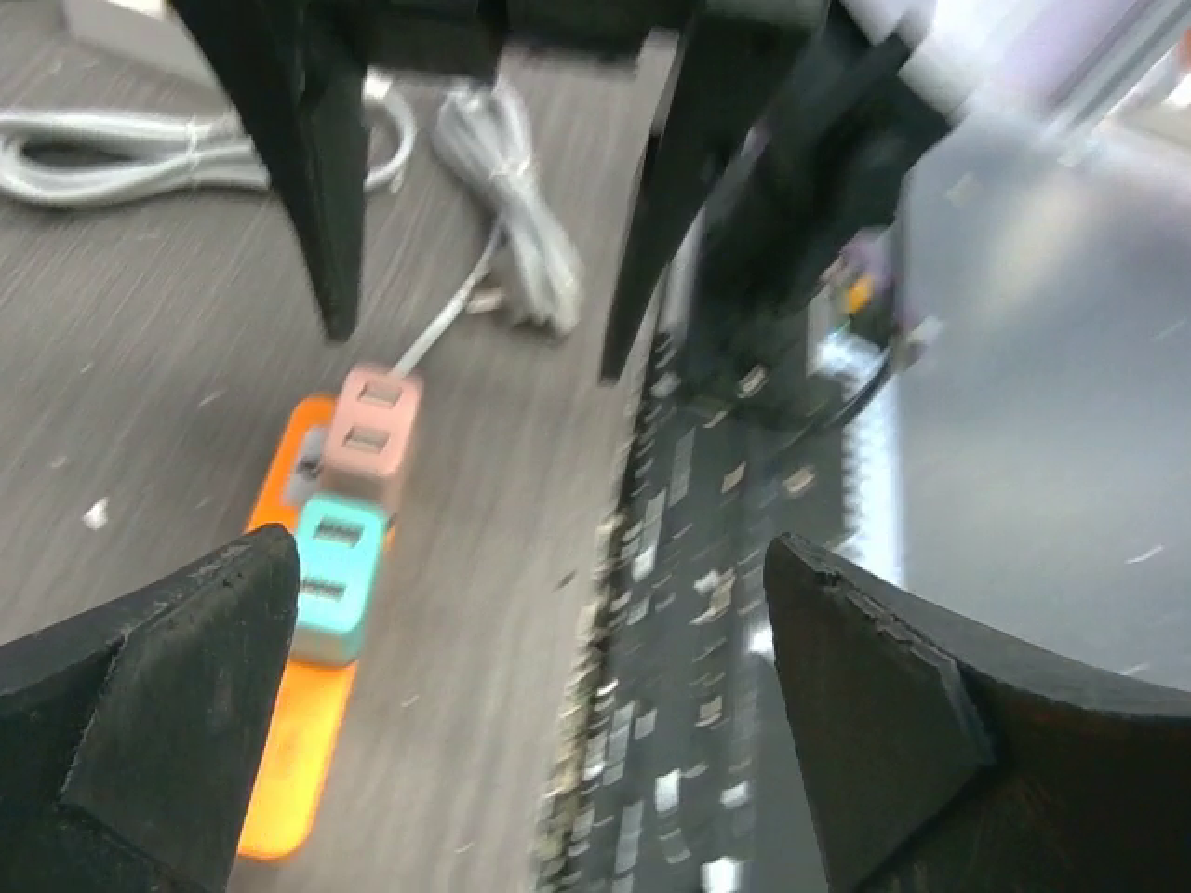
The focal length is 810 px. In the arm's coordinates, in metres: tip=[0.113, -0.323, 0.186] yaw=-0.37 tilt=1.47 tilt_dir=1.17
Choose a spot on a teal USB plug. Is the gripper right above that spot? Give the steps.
Teal USB plug: at (343, 525)
Spot straight below the gripper: (422, 760)
Error right in the image ~ -0.037 m
Error up in the image ~ 0.046 m
Image right, in the arm's axes = (cos(yaw), sin(yaw)) = (cos(-0.37), sin(-0.37)) = (0.932, -0.362)
Image up, in the arm's axes = (-sin(yaw), cos(yaw)) = (0.362, 0.932)
Move = error right * image right + error up * image up = -0.037 * (0.932, -0.362) + 0.046 * (0.362, 0.932) = (-0.018, 0.056) m
New position = tip + move = (0.113, -0.323) + (-0.018, 0.056) = (0.095, -0.267) m
Distance to move = sqrt((-0.018)**2 + 0.056**2) = 0.059 m
Lined up (within 0.02 m)? 0.059 >= 0.02, so no
